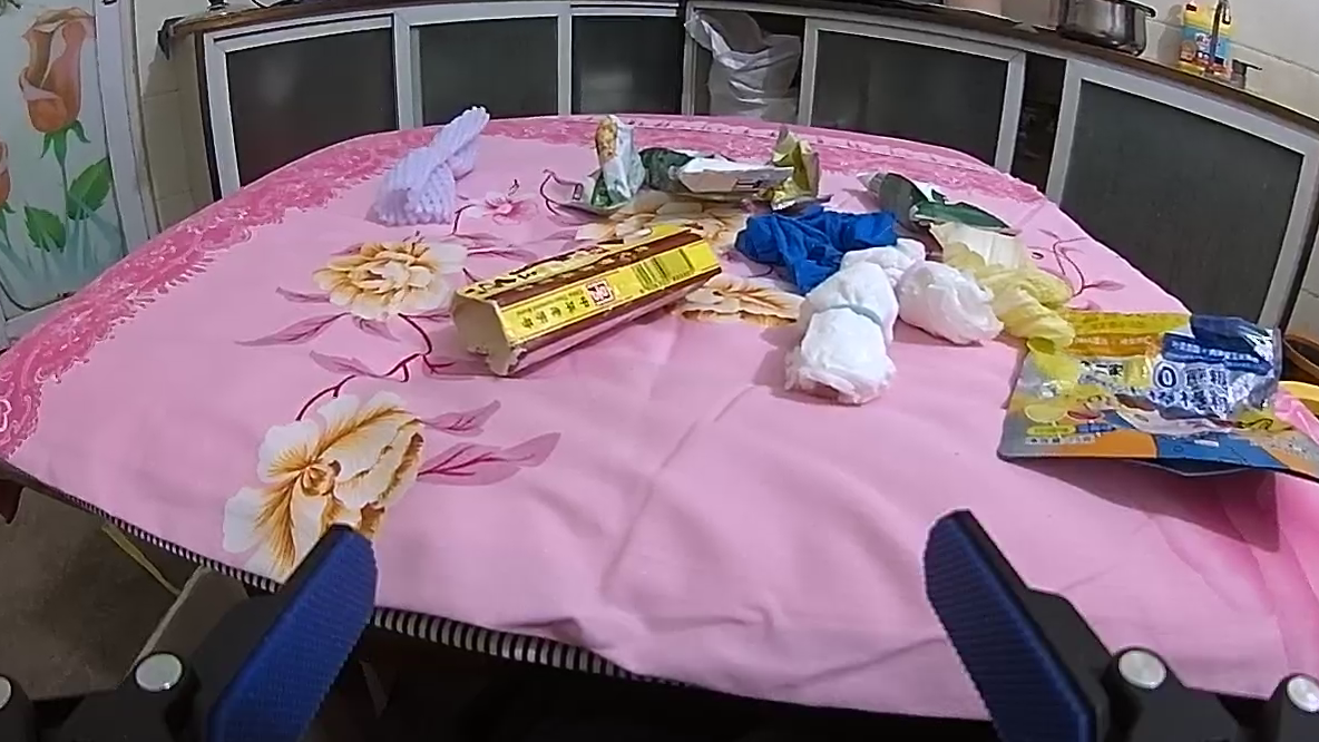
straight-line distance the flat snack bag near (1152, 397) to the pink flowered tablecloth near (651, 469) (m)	0.27
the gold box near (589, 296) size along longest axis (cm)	13
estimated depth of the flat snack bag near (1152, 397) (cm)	28
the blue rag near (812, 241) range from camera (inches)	17
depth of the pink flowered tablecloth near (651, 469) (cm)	23
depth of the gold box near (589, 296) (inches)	12
